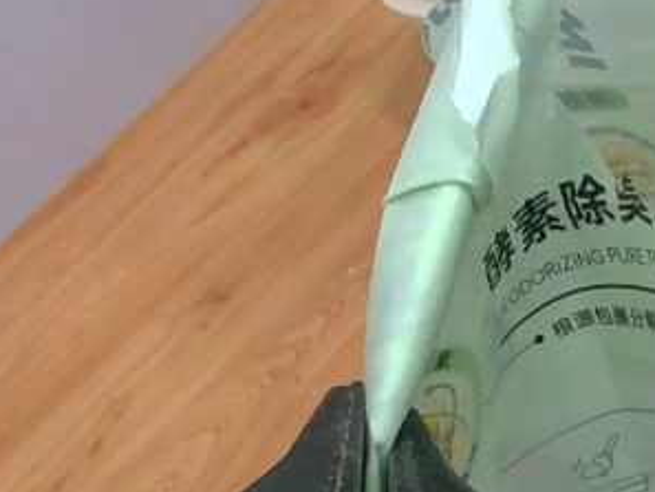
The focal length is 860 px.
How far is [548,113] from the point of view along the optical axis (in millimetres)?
164

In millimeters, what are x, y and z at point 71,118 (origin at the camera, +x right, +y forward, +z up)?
(-202, 704, 100)

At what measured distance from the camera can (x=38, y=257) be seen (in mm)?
680

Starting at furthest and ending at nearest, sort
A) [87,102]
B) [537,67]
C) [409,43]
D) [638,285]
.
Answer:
[87,102], [409,43], [638,285], [537,67]

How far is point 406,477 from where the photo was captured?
0.101m

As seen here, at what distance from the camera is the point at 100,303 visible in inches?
23.81

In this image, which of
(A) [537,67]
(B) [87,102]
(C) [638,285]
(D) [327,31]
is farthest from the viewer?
(B) [87,102]

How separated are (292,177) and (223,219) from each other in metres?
0.055

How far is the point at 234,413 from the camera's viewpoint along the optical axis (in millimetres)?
481

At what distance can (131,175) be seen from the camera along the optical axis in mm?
681

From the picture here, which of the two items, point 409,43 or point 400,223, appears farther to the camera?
point 409,43

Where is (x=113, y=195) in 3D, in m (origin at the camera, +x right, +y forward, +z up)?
(-0.164, 0.677, 0.038)

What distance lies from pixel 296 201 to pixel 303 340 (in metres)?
0.110

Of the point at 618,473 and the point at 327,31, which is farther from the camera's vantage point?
the point at 327,31

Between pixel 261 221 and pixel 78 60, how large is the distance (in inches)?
8.97

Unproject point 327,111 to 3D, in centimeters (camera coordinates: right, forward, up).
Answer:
(0.1, 60.1, 9.1)

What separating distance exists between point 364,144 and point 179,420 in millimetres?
207

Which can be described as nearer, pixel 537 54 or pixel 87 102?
pixel 537 54

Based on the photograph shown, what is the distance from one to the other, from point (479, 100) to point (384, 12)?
0.516 meters

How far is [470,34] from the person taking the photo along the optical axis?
0.143 meters

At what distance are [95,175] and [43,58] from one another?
0.096m

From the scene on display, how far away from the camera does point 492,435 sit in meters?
0.181

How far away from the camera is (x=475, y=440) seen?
17.5cm
